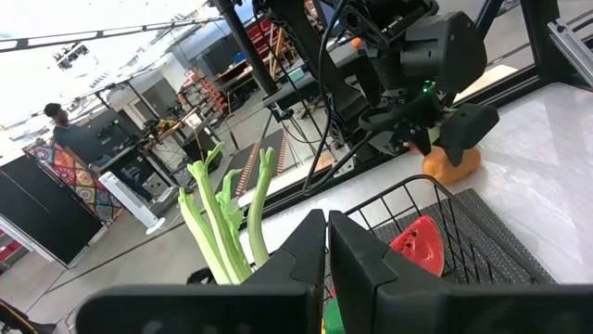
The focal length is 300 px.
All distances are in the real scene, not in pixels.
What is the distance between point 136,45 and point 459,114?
4.81 metres

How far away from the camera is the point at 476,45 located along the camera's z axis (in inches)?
11.80

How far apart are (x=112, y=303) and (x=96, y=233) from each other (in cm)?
534.2

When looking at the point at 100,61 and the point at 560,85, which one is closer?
the point at 560,85

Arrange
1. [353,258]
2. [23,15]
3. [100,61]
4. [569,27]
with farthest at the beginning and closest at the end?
[100,61] → [23,15] → [569,27] → [353,258]

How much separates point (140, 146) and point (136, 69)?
1.22 m

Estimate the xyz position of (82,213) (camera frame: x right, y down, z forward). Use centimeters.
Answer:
(-312.1, 63.7, 428.8)

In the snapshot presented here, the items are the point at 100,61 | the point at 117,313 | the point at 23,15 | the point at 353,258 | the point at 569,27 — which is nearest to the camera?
the point at 117,313

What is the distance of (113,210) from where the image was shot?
4.45 metres

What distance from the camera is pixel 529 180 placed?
1.308 feet

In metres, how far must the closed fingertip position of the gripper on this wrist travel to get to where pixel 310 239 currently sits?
0.03

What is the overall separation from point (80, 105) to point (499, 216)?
4.88 m

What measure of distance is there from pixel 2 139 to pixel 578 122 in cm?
526.8

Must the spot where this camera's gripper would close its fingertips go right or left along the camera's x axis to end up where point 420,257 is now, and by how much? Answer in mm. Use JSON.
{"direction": "right", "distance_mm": 117}

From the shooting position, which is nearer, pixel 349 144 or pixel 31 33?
pixel 349 144

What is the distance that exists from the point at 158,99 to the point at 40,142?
5.212 ft

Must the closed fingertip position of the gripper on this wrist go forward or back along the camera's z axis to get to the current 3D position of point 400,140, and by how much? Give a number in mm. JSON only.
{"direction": "forward", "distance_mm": 275}

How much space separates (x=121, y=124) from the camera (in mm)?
3748

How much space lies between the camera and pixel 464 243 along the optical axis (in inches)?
14.86

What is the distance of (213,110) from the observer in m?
4.55

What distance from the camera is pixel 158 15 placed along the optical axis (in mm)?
4135

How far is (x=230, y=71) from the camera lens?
462.0cm

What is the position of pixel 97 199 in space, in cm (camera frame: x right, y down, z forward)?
(-292.7, 42.6, 432.2)

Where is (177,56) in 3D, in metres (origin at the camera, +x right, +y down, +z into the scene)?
(-1.795, -1.673, 4.399)

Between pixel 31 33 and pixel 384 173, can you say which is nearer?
pixel 384 173

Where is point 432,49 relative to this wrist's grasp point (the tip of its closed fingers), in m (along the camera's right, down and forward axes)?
(0.123, -0.139, 0.188)

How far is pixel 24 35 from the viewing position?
3.15 metres
